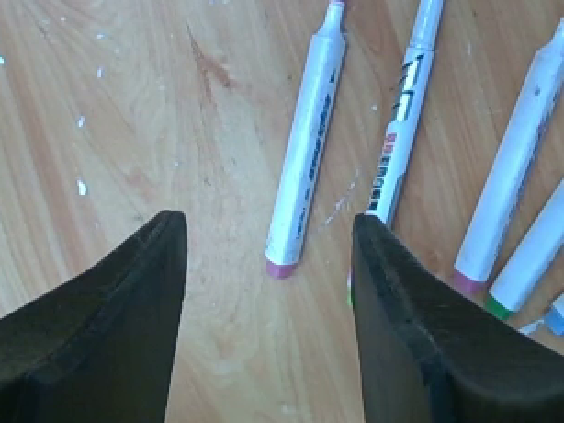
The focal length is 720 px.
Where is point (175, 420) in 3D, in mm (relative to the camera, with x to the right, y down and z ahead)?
(-44, 85, 306)

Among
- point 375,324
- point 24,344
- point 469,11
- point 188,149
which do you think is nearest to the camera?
point 24,344

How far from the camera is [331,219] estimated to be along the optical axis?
0.911ft

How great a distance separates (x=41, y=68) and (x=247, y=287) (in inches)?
4.65

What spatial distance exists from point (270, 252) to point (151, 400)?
0.512 ft

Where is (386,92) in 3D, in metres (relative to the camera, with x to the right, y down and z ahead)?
(0.039, -0.044, 0.264)

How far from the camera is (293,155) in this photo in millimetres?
266

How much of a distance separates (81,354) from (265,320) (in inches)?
8.32

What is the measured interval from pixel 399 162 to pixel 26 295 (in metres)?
0.162

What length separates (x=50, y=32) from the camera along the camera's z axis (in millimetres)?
274

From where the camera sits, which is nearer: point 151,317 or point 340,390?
point 151,317

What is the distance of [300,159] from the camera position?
264mm

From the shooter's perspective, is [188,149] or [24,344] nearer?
[24,344]

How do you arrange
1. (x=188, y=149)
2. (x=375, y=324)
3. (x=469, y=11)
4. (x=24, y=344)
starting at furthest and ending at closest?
(x=188, y=149), (x=469, y=11), (x=375, y=324), (x=24, y=344)

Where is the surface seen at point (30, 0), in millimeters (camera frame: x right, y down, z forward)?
(-98, -82, 272)

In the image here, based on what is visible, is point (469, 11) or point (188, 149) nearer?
point (469, 11)

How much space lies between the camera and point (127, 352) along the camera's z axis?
102mm

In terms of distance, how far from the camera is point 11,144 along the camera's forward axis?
0.940 feet

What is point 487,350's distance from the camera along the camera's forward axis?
0.080 meters

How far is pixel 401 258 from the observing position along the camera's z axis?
11.8 centimetres

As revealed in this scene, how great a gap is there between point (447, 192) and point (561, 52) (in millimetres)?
65

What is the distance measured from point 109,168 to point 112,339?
0.651 ft

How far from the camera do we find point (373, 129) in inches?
10.52
